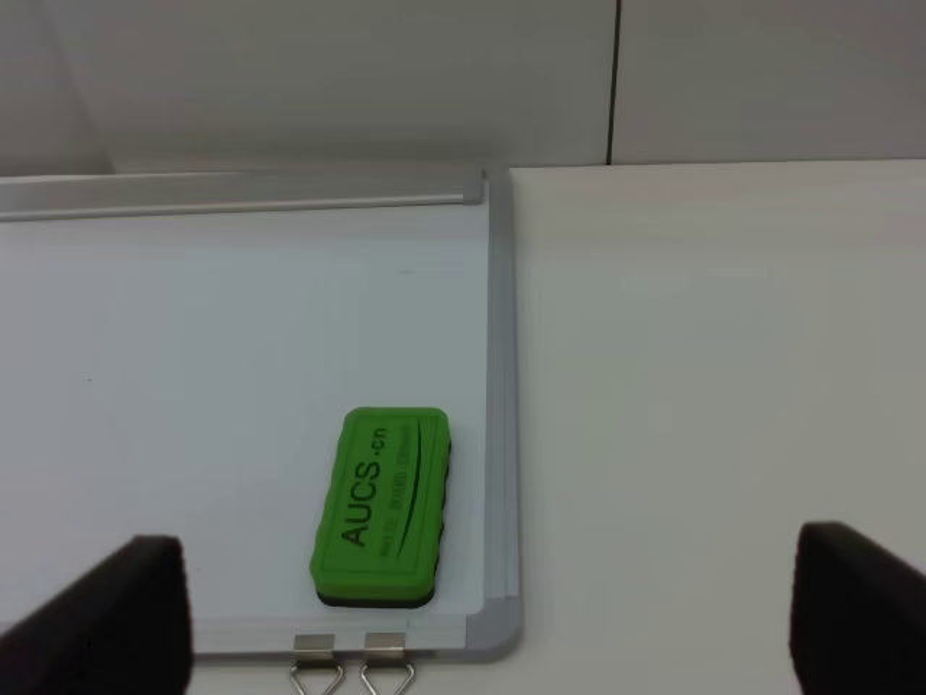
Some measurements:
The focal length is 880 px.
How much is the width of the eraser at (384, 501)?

Approximately 57 mm

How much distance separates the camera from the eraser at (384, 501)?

Approximately 424 mm

